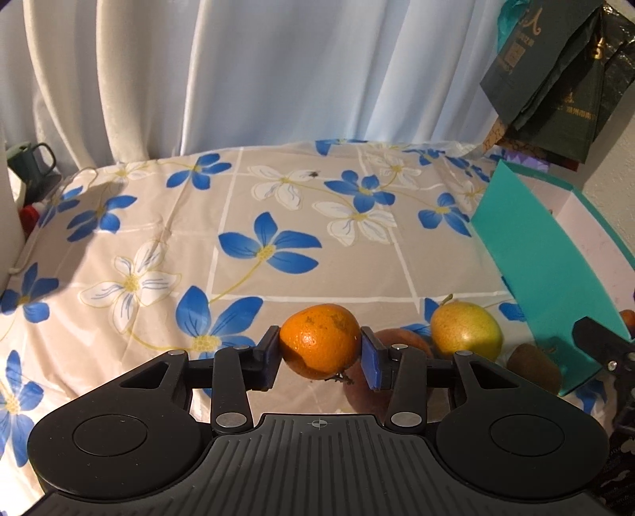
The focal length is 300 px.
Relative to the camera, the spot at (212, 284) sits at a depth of 0.266 metres.
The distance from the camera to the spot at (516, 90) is 0.337 metres.
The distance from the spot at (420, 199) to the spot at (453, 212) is 0.055 metres.
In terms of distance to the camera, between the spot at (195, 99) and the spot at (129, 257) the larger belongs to the spot at (195, 99).
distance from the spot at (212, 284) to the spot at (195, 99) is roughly 0.298 metres
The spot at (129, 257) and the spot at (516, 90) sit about 0.589 metres from each other.
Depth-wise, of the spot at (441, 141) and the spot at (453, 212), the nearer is the spot at (453, 212).
